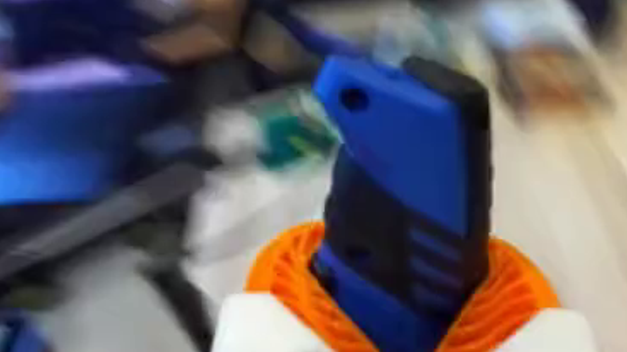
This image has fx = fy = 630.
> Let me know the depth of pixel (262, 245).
72.9 centimeters.
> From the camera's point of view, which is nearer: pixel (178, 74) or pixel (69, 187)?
Pixel (69, 187).
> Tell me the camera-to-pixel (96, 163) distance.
98.1 centimeters.
